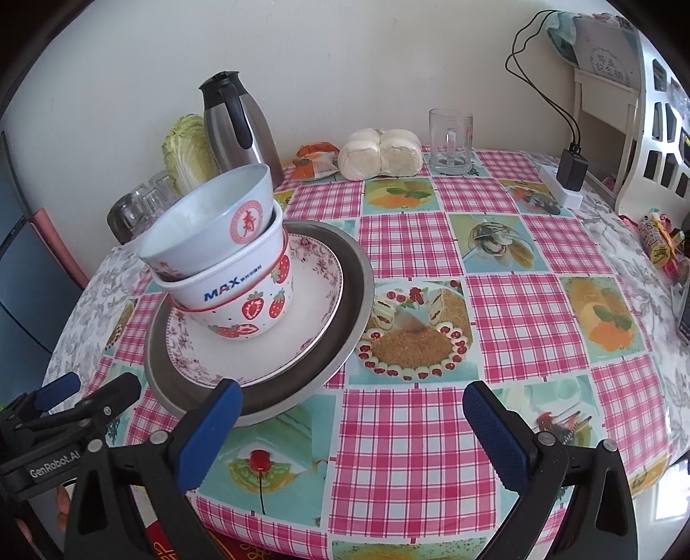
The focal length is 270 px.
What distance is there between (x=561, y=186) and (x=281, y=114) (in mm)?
630

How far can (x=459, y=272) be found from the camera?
27.8 centimetres

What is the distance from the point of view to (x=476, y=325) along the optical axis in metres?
0.234

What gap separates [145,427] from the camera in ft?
0.673

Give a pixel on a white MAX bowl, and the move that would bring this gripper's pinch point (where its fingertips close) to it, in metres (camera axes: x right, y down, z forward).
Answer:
(224, 284), offset (-0.081, -0.048, 0.026)

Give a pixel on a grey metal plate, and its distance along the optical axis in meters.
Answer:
(349, 302), 0.205 meters

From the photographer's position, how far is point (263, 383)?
0.170 meters

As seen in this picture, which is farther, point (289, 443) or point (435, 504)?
point (289, 443)

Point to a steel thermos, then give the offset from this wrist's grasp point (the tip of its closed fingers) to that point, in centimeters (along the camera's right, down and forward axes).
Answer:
(237, 125), offset (-18.4, -32.6, 20.2)

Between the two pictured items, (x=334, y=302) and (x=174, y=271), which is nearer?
(x=174, y=271)

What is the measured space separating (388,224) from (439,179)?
16.2cm

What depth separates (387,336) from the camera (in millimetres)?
245

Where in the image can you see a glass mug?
[451, 140]

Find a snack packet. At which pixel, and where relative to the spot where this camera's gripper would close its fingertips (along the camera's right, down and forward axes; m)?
(315, 162), offset (-0.066, -0.303, 0.317)

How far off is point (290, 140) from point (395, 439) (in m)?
0.675

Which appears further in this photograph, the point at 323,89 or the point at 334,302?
the point at 323,89

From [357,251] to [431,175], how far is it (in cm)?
30.5

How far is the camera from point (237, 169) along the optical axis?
0.186 metres

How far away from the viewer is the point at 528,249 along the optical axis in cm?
28.2

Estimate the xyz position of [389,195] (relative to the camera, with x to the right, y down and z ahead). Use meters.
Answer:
(0.062, -0.169, 0.389)

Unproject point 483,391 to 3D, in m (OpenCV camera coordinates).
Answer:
(0.052, 0.035, 0.090)

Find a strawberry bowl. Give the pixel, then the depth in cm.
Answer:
(255, 310), 18.4 cm

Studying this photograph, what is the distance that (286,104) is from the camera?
0.492 meters
